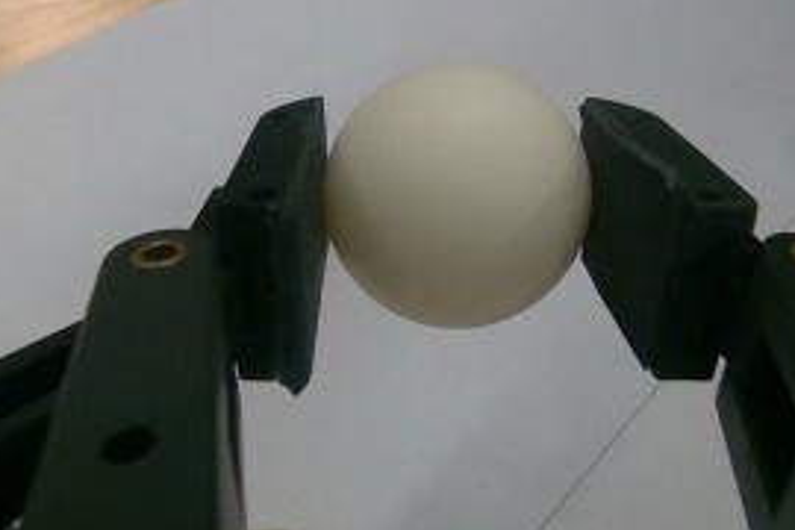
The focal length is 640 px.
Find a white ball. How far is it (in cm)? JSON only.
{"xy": [457, 172], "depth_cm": 9.7}
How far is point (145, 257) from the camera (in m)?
0.078
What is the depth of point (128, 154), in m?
0.275
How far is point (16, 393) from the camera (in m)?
0.072
